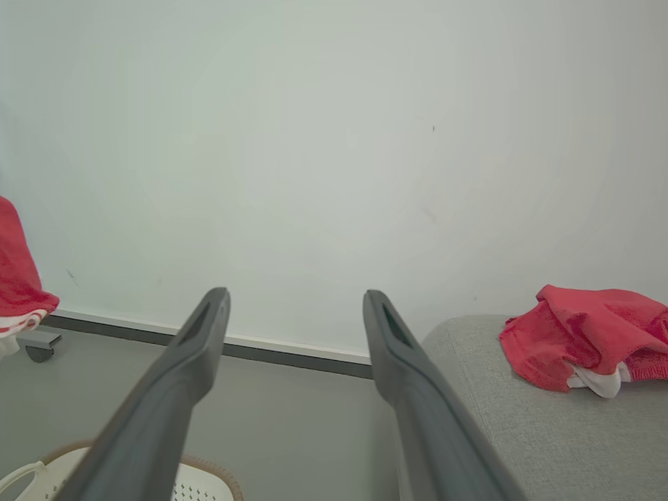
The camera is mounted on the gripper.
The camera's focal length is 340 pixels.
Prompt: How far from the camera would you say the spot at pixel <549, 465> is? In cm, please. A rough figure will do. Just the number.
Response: 28

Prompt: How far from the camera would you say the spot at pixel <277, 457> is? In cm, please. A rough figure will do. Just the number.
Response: 62

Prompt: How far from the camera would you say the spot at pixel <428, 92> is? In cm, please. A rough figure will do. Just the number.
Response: 65

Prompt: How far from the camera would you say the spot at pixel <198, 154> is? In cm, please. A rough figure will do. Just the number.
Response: 72

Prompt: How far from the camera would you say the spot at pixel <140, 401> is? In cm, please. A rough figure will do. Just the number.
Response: 6

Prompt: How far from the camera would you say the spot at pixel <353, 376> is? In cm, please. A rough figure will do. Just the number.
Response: 85

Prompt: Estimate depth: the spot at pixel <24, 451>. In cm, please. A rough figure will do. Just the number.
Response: 54

